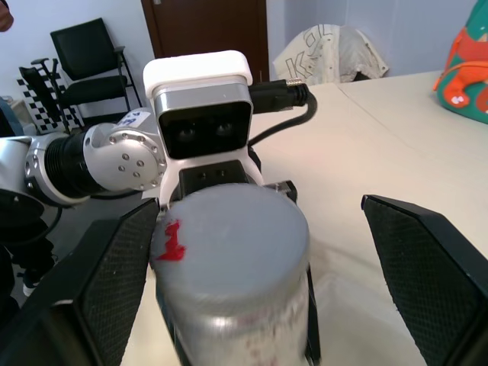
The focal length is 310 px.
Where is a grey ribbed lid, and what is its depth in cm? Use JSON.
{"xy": [242, 234], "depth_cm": 9.3}
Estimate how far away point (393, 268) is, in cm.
8.4
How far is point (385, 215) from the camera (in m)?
0.090
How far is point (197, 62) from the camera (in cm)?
13.5
